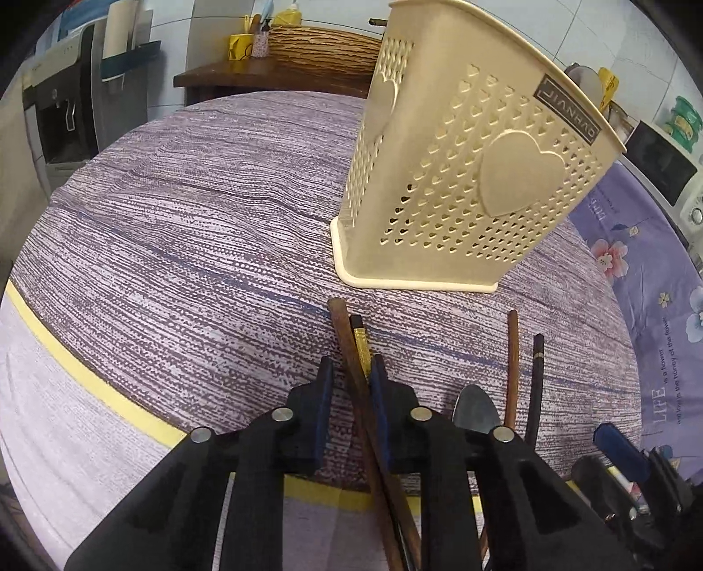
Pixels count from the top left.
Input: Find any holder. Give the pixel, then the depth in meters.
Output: (462, 176), 0.10 meters
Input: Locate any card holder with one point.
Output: I can't see the card holder here.
